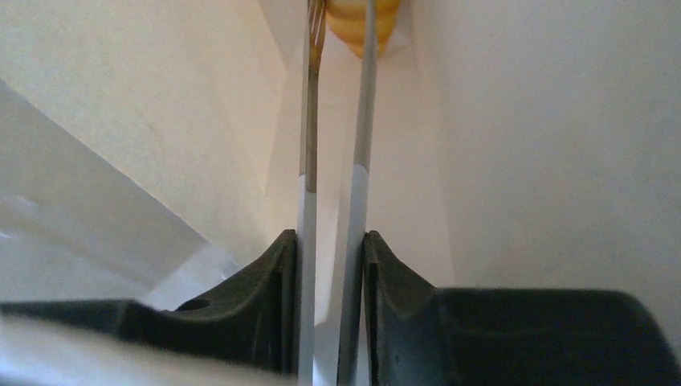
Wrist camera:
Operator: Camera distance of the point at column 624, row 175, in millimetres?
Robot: 95 millimetres or so.
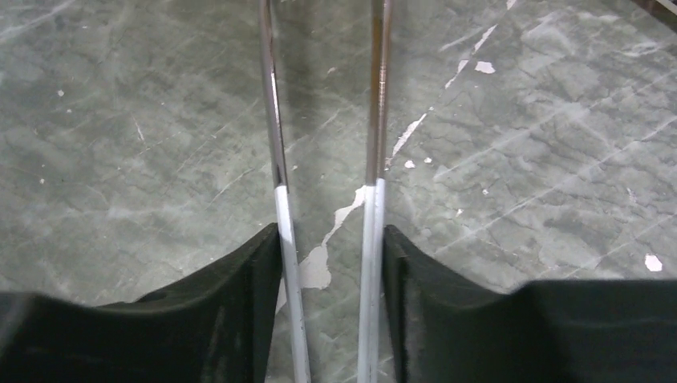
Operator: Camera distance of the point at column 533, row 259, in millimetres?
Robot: 148 millimetres or so.
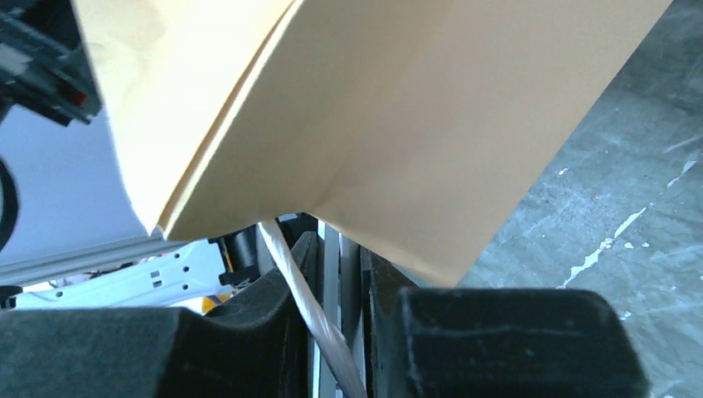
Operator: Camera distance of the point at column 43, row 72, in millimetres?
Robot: 131 millimetres or so.
